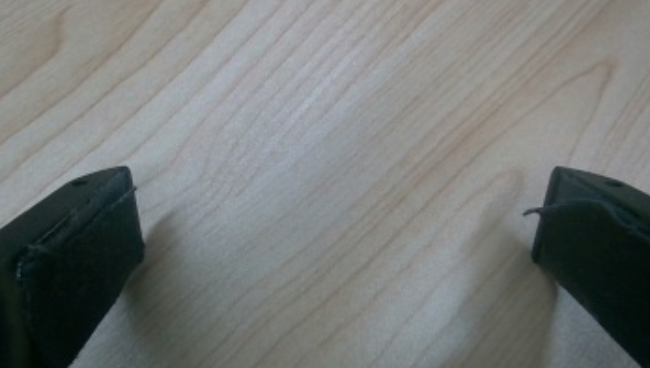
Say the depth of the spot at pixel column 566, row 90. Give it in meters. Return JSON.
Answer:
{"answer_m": 0.12}
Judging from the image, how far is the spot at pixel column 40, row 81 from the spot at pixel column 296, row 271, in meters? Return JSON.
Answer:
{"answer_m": 0.09}
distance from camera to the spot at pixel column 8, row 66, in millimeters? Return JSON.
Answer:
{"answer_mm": 116}
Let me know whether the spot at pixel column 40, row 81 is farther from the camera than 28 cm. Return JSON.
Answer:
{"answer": false}
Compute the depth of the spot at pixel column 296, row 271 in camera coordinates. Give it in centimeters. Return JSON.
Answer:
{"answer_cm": 10}
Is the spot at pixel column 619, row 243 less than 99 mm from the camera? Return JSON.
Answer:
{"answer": true}
